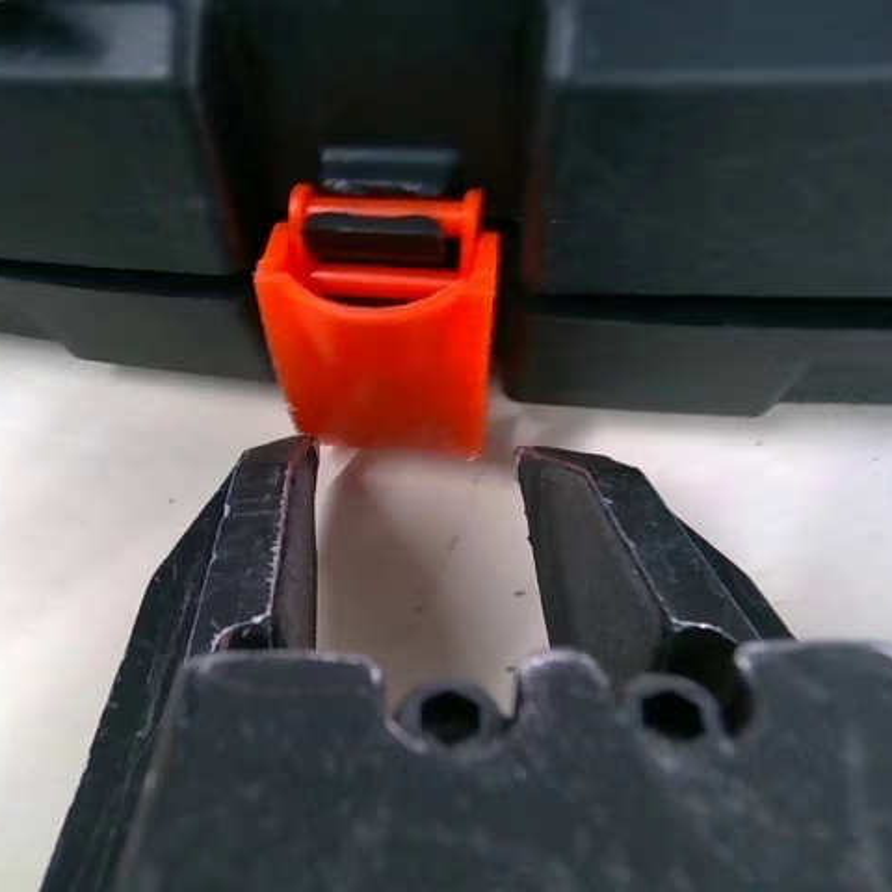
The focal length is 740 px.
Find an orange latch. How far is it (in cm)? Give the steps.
Position in the image: (378, 335)
Edges: (258, 306), (495, 325)
Size in pixels = sqrt((495 - 258)^2 + (325 - 306)^2) = 238 px
Real size ≈ 2.7 cm
Distance from the camera = focal length * real size / size in pixels = 740 * 2.7 / 238 = 8.4 cm
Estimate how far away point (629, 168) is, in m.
0.067
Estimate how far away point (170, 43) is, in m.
0.067
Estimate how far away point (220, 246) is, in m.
0.083
